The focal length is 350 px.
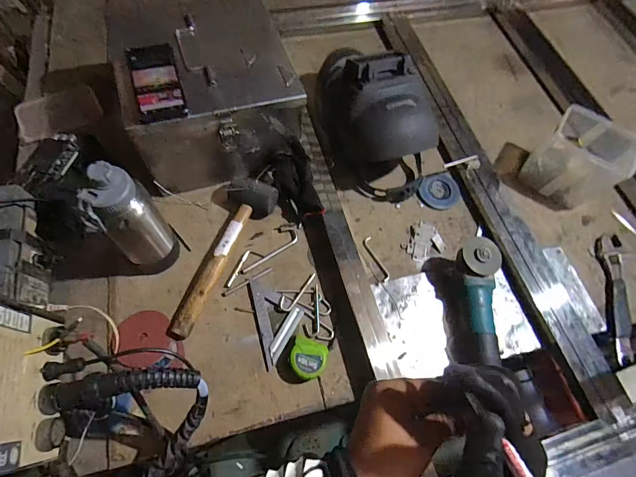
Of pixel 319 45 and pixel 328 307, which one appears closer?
pixel 328 307

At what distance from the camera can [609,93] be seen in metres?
0.989

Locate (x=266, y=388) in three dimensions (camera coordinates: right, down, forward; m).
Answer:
(-0.089, 0.259, 0.602)

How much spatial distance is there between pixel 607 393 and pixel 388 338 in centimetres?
38.9

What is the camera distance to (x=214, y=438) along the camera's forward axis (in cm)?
56.6

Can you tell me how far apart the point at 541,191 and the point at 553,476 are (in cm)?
55.6

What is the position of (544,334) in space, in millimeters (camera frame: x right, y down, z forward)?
(437, 185, 673)

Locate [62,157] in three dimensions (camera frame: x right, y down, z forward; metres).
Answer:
(-0.451, -0.142, 0.613)

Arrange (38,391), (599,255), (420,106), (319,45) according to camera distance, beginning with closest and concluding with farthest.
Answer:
(38,391)
(420,106)
(599,255)
(319,45)

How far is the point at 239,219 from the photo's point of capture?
2.303 feet

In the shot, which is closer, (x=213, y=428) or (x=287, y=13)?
(x=213, y=428)

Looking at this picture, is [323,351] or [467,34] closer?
[323,351]

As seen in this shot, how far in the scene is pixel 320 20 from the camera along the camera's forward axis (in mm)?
1001

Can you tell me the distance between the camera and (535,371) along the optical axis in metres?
1.342

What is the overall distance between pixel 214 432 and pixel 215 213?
41.2 cm

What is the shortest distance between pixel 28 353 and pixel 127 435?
272mm

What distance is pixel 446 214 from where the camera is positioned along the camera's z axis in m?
0.785

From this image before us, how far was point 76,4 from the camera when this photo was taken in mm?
932

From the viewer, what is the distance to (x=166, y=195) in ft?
2.363

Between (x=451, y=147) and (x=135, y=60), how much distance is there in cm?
66.9

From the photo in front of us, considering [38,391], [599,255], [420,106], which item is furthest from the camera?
[599,255]

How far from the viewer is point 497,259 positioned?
642 mm

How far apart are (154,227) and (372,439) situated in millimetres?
450
